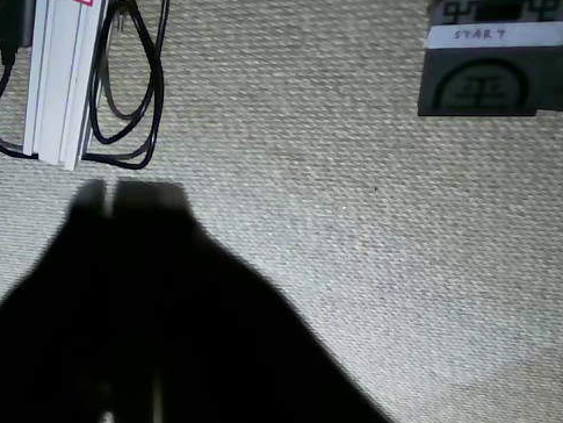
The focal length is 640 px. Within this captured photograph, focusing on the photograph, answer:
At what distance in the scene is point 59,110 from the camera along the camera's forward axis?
597 mm

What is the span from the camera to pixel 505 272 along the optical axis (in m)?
0.729

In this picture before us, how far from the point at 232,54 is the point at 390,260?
0.938ft

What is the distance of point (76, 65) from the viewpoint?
567 mm

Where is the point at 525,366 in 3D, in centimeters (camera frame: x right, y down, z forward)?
(27.8, 18.4, 81.0)

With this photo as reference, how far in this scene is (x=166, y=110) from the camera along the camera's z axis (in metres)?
0.646

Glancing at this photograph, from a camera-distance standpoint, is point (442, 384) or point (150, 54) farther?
point (442, 384)

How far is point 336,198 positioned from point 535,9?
242 mm

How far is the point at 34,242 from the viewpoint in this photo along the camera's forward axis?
0.774 meters

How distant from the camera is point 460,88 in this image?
0.580 m

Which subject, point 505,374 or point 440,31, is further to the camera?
point 505,374

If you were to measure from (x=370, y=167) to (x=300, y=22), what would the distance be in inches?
6.39

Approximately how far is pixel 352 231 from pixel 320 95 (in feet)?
0.533

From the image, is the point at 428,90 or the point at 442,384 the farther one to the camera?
the point at 442,384

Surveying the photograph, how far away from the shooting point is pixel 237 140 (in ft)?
2.163

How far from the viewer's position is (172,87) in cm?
63.2

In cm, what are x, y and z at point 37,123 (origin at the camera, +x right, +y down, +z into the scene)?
(-24.2, -8.9, 60.9)

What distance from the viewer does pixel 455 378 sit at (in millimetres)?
833

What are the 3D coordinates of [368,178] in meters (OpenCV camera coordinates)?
(0.082, -0.032, 0.673)

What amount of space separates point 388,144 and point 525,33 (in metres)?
0.149

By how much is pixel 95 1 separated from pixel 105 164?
20.7 centimetres
